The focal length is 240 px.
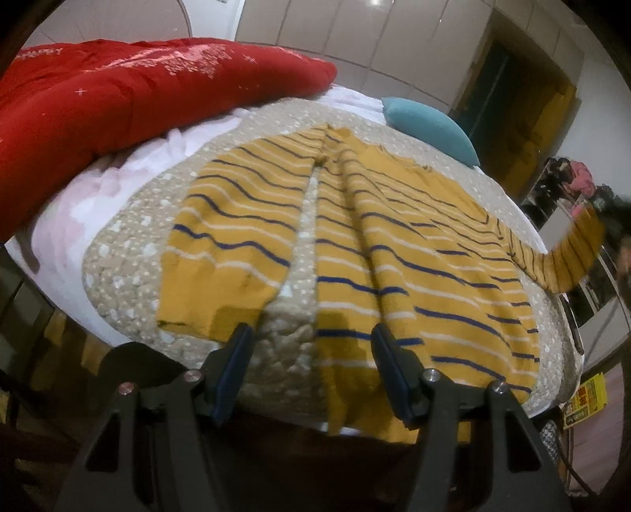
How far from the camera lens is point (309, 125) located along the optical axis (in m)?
0.486

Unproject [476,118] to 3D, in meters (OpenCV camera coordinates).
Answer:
(2.037, -1.803, 2.100)

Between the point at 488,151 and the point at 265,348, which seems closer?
the point at 265,348

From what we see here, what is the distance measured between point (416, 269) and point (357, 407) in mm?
136

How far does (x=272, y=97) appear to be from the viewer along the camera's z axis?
1.827 ft

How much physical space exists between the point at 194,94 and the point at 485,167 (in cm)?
354.2

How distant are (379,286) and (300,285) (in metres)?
0.065

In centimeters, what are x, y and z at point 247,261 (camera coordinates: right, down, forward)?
(-4.8, -0.1, 17.6)

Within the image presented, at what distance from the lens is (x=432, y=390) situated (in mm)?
66

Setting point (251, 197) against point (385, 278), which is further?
point (251, 197)

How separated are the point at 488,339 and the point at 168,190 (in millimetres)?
376

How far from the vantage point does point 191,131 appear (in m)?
0.354

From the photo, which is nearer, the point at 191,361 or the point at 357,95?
the point at 191,361

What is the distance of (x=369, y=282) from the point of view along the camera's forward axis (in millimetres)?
204

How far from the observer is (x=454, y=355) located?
0.184m

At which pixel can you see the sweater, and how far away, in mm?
[394, 252], 215 mm

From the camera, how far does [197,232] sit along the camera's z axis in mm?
179

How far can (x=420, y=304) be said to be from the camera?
0.665ft
